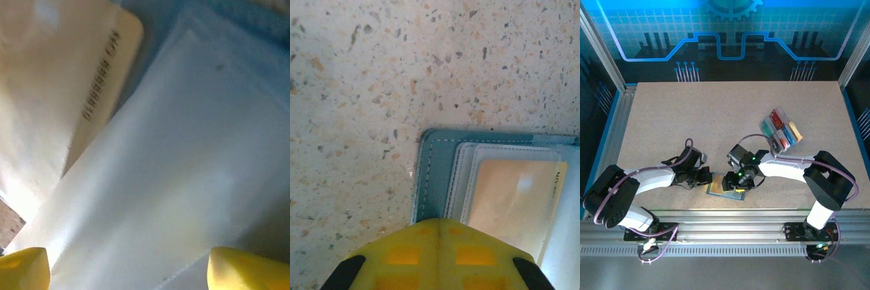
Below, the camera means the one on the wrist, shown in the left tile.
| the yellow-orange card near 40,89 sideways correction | 3 centimetres left |
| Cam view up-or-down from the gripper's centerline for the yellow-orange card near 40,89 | Up |
